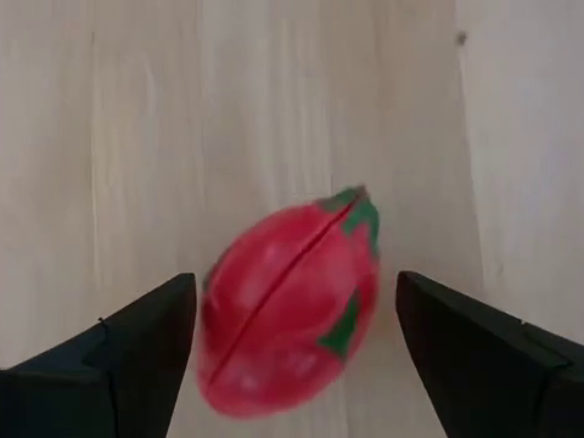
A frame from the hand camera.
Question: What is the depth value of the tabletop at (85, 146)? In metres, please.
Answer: 0.149

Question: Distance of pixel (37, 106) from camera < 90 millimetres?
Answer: No.

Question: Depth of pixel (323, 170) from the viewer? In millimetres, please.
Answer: 141

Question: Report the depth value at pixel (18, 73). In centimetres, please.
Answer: 15.4

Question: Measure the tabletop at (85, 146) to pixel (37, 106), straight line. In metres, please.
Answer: 0.029

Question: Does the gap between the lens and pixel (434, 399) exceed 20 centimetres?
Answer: No.

